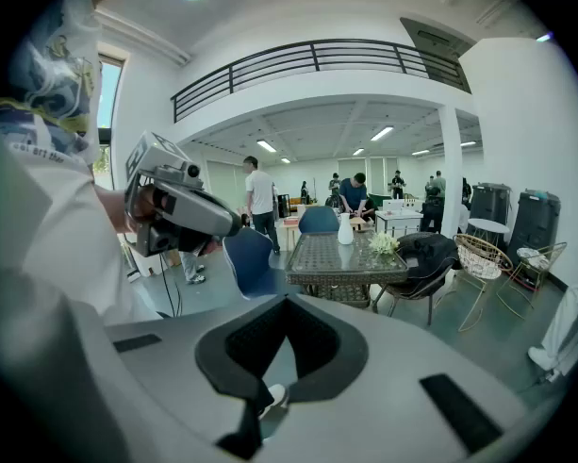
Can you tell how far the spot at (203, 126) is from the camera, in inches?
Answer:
77.0 inches
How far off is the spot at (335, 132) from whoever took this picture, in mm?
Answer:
3569 millimetres
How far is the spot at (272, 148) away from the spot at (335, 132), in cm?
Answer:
191.9 centimetres
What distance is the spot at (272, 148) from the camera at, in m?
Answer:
3.768 metres
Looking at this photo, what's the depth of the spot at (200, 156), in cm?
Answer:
316.2 centimetres
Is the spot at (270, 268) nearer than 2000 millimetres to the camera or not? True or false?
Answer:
true
